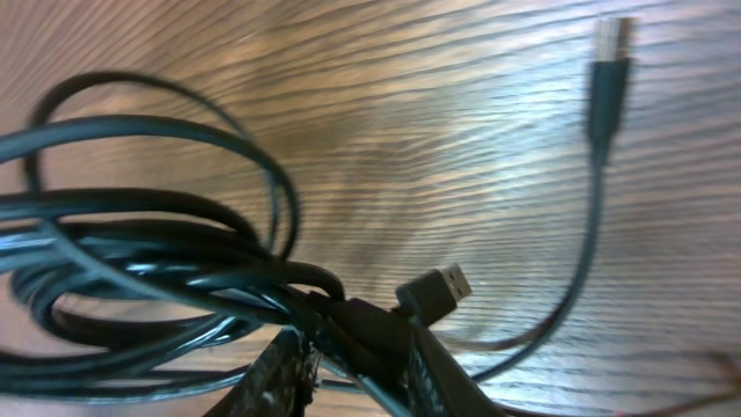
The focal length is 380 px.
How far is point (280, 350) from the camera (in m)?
0.075
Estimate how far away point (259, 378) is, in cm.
6.5
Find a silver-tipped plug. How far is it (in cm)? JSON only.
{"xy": [611, 43], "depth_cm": 13.3}
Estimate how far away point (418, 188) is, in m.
0.179
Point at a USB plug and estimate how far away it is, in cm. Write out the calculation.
Position in the image: (441, 287)
Opposite edges: (422, 276), (442, 316)
Size in pixels = sqrt((442 - 422)^2 + (316 - 276)^2) = 45 px
Real size ≈ 1.6 cm
Distance from the camera = focal length * real size / size in pixels = 380 * 1.6 / 45 = 13.5 cm
